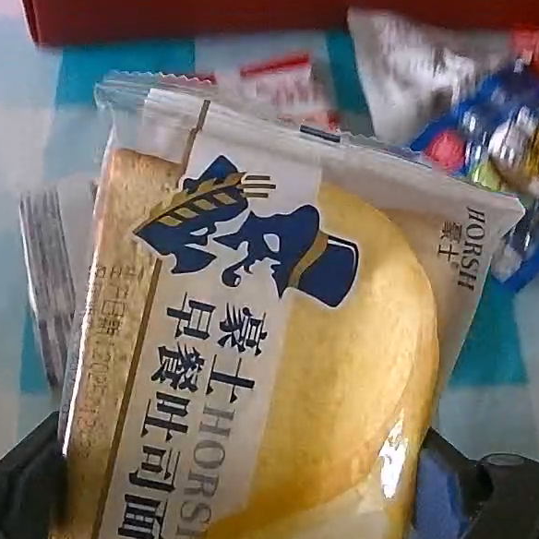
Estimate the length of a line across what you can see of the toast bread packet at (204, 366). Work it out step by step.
True span ≈ 6.9 cm
Edges: (76, 352), (438, 393)
Span in the image = sqrt((438 - 76)^2 + (393 - 352)^2) = 364 px
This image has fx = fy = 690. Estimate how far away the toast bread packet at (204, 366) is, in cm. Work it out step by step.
Distance from the camera = focal length * true span / span in the image = 690 * 6.9 / 364 = 13.1 cm
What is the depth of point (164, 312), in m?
0.13
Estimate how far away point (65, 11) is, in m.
0.25
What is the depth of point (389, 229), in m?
0.14
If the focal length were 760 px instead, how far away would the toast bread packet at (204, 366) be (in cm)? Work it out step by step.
Distance from the camera = focal length * true span / span in the image = 760 * 6.9 / 364 = 14.4 cm
